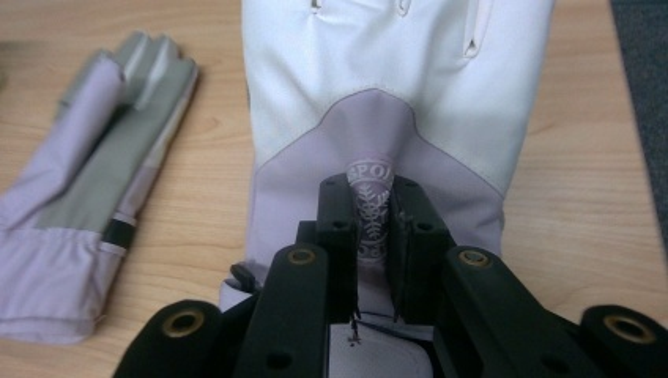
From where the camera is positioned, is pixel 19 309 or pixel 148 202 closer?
pixel 19 309

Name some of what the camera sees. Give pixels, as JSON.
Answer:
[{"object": "white glove", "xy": [394, 87]}]

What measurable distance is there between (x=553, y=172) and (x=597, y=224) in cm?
3.5

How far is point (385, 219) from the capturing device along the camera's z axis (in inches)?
3.71

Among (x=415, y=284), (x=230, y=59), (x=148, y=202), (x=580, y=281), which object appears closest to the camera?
(x=415, y=284)

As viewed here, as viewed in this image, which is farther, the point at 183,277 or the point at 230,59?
the point at 230,59

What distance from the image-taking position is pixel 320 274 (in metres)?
0.07

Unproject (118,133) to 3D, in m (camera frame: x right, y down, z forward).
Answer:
(-0.153, -0.040, 0.243)

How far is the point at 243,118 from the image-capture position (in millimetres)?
262

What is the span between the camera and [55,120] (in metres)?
0.28

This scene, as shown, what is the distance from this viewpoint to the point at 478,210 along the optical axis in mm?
111

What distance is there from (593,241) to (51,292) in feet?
1.00

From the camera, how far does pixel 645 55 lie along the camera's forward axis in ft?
2.92

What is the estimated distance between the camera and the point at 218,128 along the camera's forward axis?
264mm

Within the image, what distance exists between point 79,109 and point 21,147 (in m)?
0.13

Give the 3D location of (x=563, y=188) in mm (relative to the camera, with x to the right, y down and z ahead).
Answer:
(129, 0, 191)

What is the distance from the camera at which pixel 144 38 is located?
301 millimetres

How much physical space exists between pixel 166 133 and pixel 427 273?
236 mm
